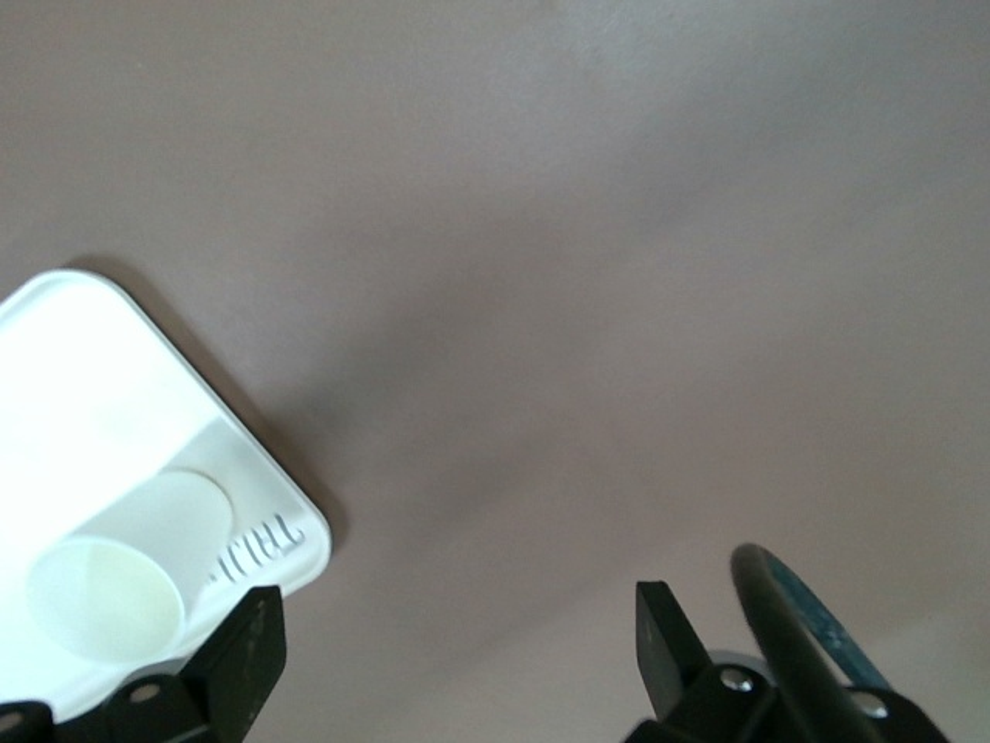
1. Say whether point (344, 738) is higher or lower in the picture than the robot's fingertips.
Lower.
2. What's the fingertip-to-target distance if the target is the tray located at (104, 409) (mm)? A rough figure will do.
273 mm.
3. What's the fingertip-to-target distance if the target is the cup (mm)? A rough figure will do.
211 mm.
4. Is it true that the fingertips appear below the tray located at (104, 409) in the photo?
Yes.
